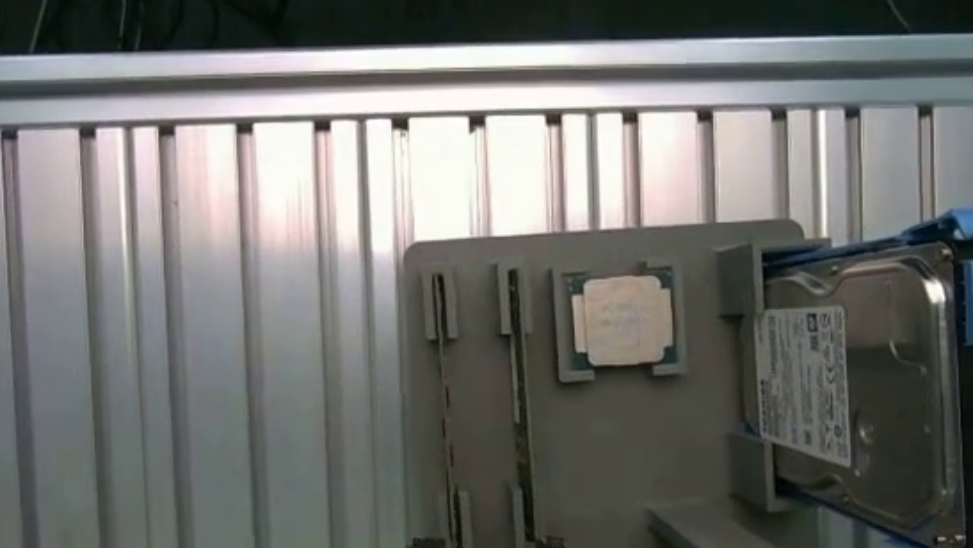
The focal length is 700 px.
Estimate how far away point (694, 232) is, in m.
0.358
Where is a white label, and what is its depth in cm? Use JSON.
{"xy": [799, 344], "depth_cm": 29.5}
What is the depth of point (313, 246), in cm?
35.9
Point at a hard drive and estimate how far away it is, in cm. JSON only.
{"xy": [883, 406], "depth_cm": 24.3}
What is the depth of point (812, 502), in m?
0.311
